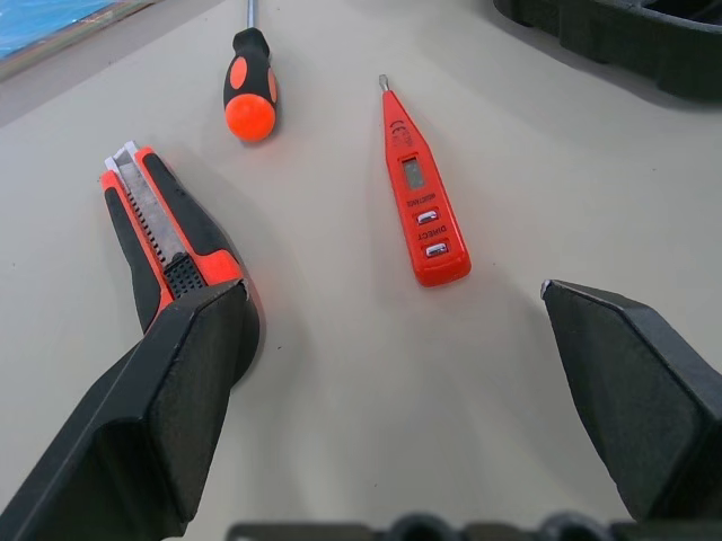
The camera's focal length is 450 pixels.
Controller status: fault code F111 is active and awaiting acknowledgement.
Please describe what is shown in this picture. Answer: The picture shows a utility knife, a red voltage tester and a screwdriver with an orange and black handle lying on a pale surface, with dark gripper jaws in the foreground.
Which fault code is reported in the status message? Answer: F111
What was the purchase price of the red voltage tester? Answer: The photo cannot show that.
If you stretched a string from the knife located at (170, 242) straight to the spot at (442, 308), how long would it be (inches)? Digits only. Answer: 4
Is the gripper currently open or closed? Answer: It is open.
